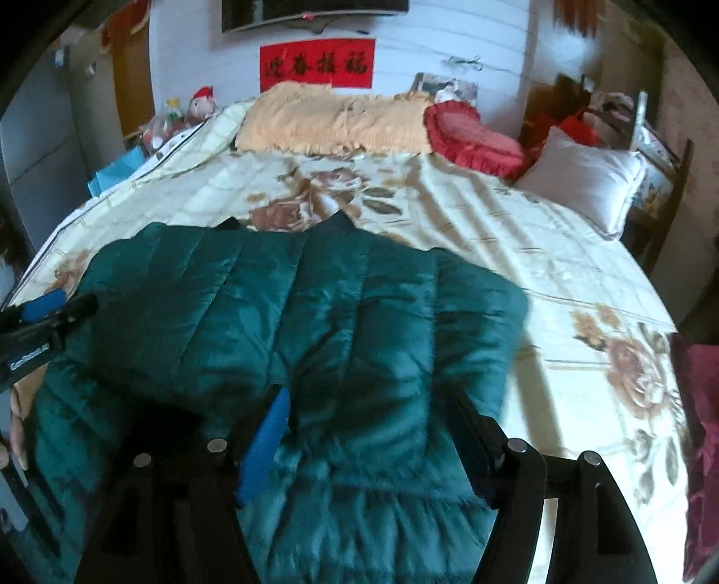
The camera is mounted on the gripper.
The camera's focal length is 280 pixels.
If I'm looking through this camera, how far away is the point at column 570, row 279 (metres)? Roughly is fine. 0.31 metres
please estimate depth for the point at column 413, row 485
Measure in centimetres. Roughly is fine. 14 centimetres
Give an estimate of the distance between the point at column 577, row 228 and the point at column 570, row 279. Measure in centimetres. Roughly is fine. 24 centimetres
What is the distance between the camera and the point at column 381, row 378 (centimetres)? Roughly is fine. 14 centimetres
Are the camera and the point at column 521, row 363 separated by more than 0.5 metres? no
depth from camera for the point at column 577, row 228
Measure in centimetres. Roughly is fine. 43 centimetres
